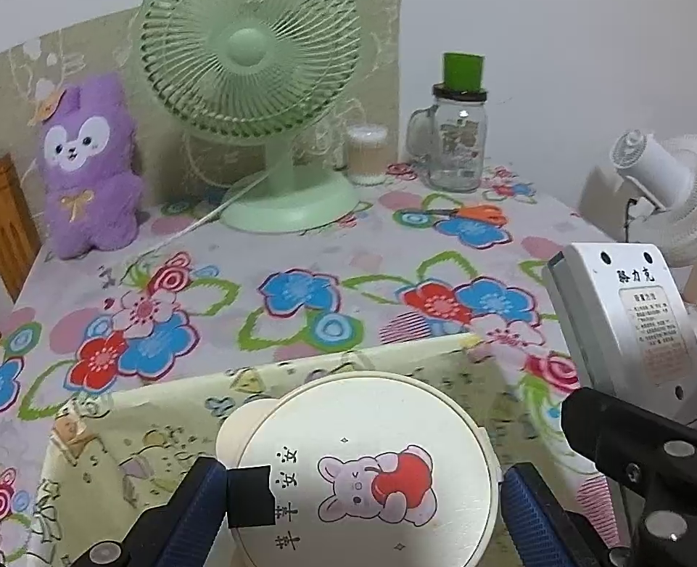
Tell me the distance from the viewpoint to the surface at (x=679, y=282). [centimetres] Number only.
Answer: 114.2
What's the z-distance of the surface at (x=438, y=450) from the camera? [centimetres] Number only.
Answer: 11.2
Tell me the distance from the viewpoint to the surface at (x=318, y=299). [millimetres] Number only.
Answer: 385
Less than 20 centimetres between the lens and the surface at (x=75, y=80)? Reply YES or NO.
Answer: NO
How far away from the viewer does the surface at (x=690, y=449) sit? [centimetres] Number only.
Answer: 6.5
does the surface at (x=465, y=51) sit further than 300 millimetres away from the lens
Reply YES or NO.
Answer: YES
